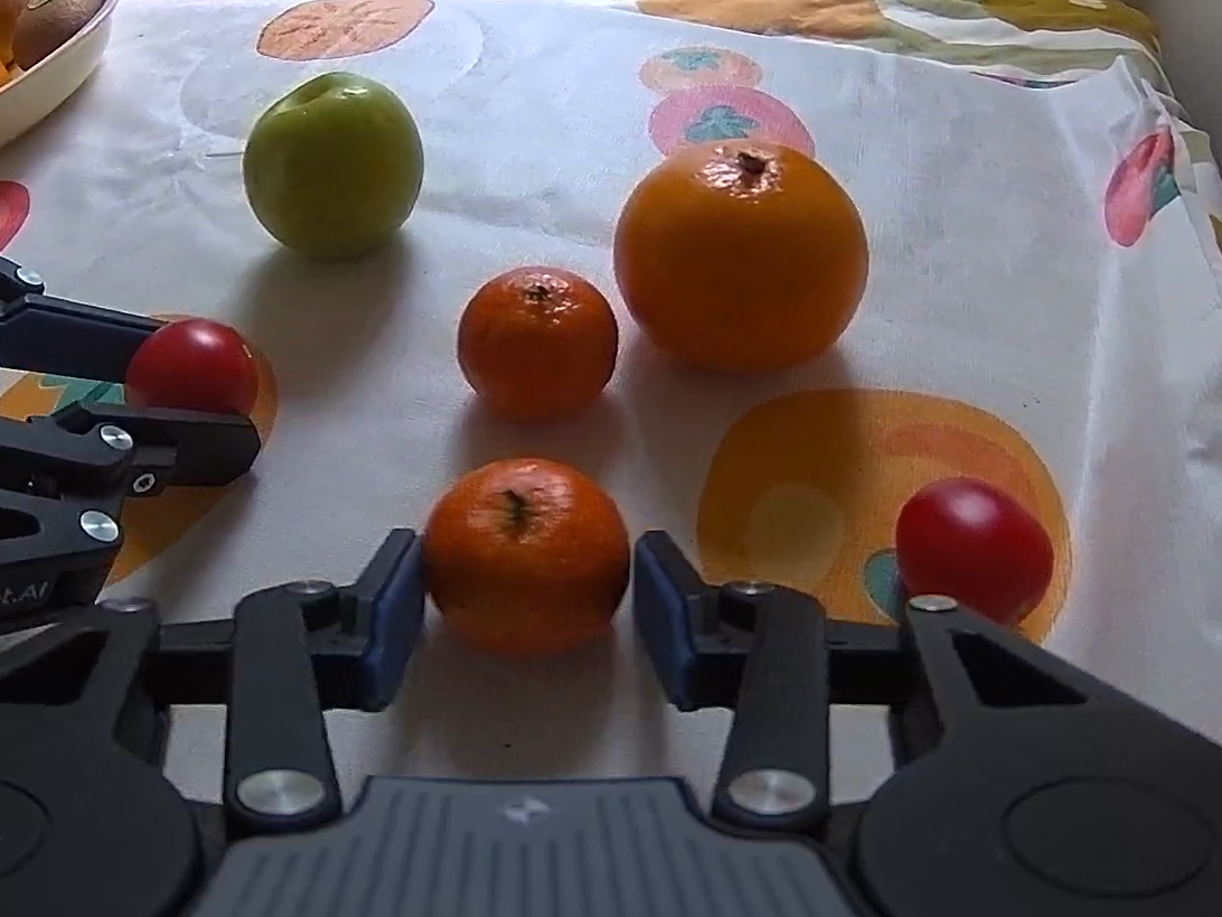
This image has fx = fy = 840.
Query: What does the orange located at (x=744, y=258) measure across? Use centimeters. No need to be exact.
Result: Roughly 6 centimeters.
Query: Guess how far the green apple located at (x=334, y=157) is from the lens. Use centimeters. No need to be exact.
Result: Roughly 21 centimeters.
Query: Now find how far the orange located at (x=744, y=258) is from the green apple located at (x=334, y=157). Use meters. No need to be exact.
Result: Roughly 0.11 meters.
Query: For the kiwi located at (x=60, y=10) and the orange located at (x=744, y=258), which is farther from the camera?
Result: The kiwi.
